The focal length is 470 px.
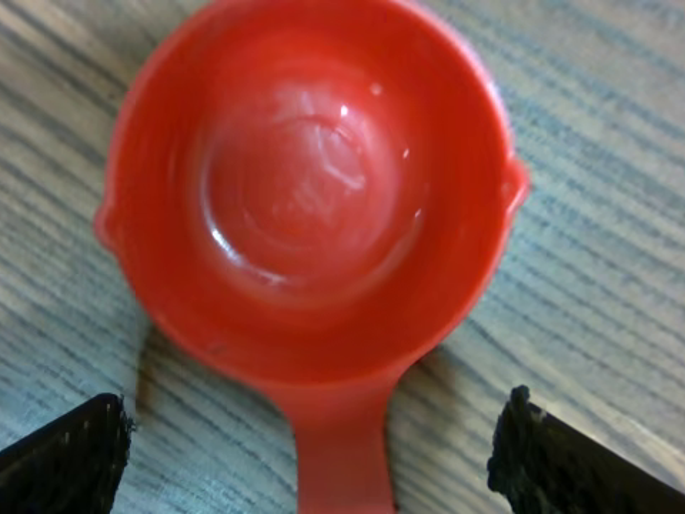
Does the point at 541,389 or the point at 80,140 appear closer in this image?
the point at 80,140

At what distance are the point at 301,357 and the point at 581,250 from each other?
7.4 centimetres

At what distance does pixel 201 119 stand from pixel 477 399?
0.090 m

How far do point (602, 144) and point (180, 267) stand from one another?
0.100 m

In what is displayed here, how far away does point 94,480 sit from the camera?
82 millimetres

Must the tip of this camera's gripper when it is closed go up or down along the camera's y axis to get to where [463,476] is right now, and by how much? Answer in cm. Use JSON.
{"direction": "down", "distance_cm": 2.1}

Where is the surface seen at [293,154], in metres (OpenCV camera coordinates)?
(-0.010, -0.021, 0.097)

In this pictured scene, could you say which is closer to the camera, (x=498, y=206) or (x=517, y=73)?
(x=498, y=206)

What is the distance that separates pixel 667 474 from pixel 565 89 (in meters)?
0.103

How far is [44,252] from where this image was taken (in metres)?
0.096

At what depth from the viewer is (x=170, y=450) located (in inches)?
4.13

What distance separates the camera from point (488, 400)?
11.5 centimetres

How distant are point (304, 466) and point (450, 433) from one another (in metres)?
0.046

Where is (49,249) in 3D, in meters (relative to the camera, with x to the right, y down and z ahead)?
(-0.063, -0.002, 0.096)

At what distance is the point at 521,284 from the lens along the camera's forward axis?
0.113 metres

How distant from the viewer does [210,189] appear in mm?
94

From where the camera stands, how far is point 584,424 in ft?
0.393

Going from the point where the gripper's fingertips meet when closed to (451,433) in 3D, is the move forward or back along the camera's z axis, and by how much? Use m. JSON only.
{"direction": "forward", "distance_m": 0.020}

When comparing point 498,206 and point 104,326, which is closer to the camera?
point 498,206

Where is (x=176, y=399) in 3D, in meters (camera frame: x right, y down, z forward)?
(-0.038, 0.032, 0.104)

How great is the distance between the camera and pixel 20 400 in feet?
0.324

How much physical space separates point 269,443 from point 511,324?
0.064 m

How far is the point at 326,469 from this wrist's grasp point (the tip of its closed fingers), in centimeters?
1.2

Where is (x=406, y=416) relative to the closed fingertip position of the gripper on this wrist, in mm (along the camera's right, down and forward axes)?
(21, 4, 17)

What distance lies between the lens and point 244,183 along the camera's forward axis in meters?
0.096
